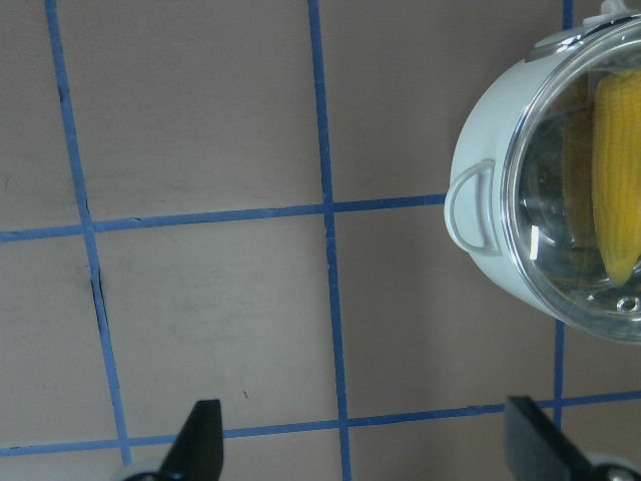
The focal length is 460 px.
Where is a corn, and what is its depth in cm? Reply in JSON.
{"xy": [617, 100], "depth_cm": 37.0}
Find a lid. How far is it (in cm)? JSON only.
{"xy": [571, 202], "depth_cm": 42.0}
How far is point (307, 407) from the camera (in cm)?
50.2
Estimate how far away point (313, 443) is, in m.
0.51
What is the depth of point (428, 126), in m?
0.45
